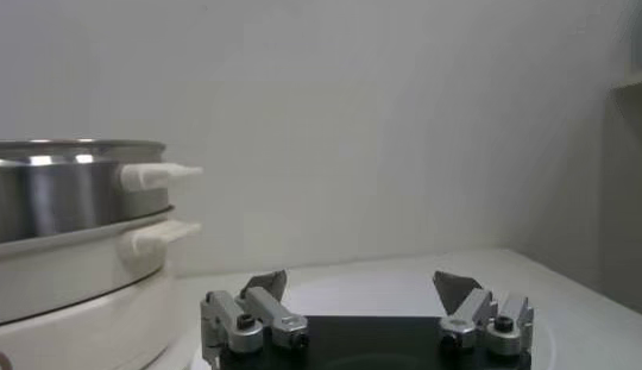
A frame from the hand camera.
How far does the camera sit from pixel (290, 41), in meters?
about 0.68 meters

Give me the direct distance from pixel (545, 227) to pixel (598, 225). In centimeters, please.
about 10 centimeters

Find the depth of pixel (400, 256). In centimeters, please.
about 69 centimeters

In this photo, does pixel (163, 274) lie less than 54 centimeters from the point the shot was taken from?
yep

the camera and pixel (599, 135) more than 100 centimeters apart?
nope

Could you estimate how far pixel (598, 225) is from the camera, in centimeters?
about 68 centimeters

